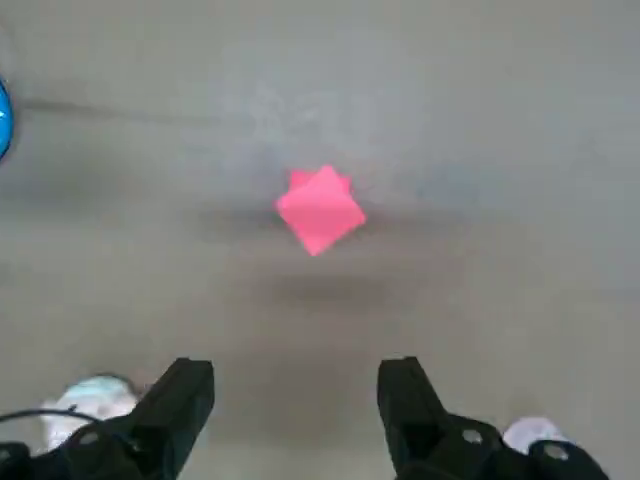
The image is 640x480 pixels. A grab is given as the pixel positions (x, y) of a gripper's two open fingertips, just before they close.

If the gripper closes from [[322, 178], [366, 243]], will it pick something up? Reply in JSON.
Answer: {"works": false, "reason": "finger_hits_object"}

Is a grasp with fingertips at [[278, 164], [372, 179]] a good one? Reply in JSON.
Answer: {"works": false, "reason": "slips"}

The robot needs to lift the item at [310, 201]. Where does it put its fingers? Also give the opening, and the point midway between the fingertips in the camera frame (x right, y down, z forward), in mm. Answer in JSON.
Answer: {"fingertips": [[285, 231], [355, 179]], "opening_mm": 84, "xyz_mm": [-3, -36, 371]}

